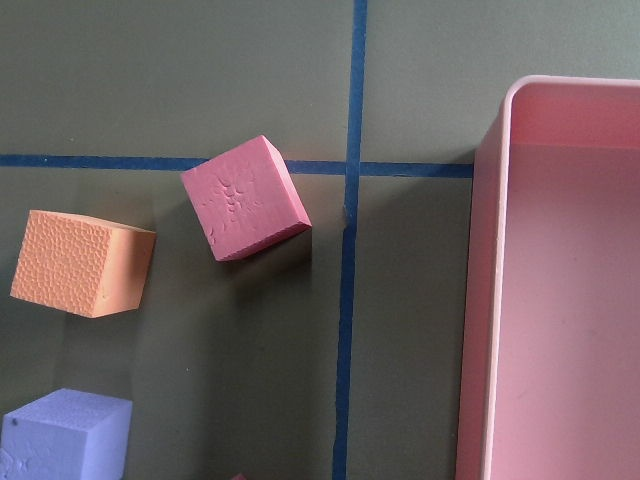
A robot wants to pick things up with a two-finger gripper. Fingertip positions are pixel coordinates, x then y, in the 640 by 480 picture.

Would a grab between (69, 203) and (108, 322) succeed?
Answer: Yes

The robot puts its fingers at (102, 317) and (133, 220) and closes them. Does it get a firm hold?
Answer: Yes

